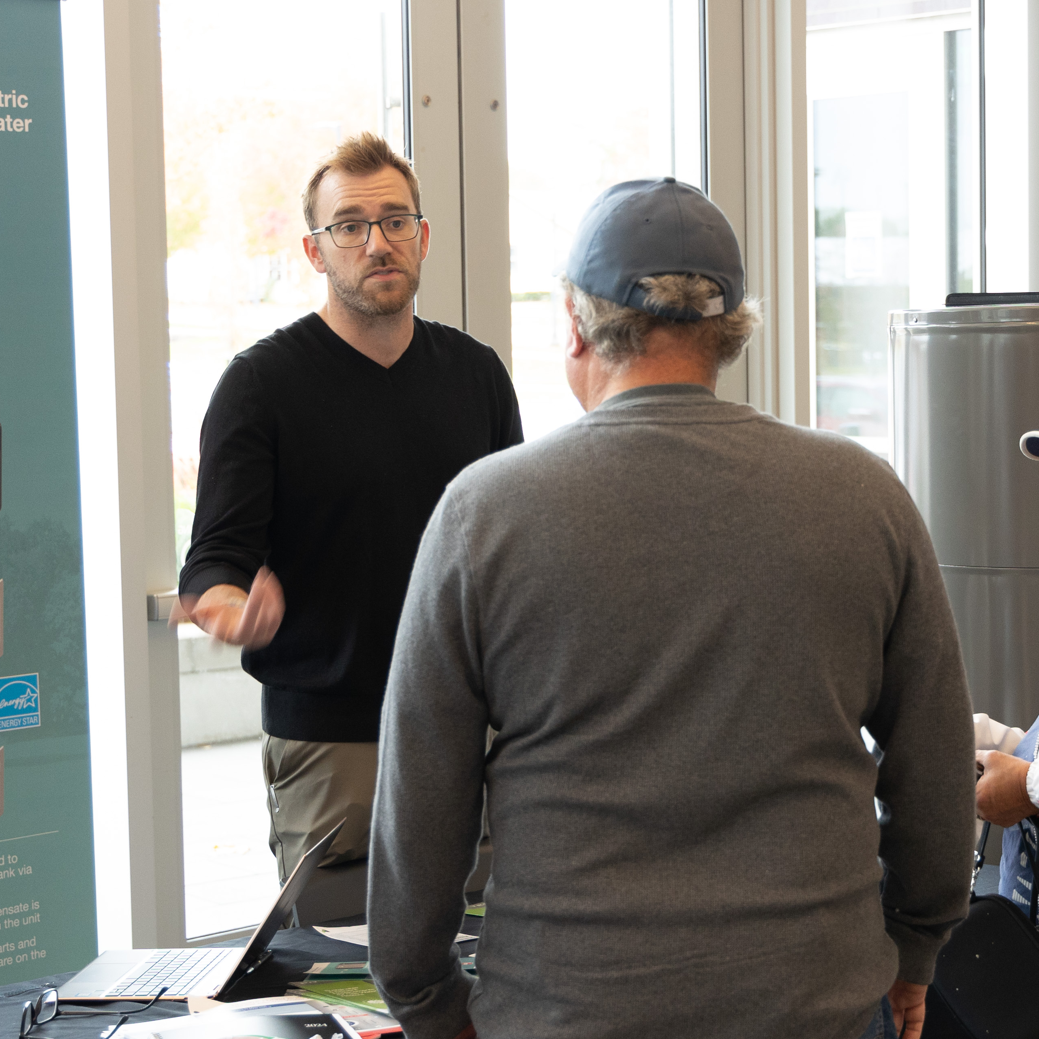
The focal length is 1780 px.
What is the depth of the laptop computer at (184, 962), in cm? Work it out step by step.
Endpoints: (58, 991), (337, 837)
Actual size ≈ 38.2 cm
Apparent size = √((337 − 58)² + (991 − 837)²) = 319 px
Depth = focal length × actual size ÷ apparent size = 1780 × 38.2 ÷ 319 = 213.2 cm
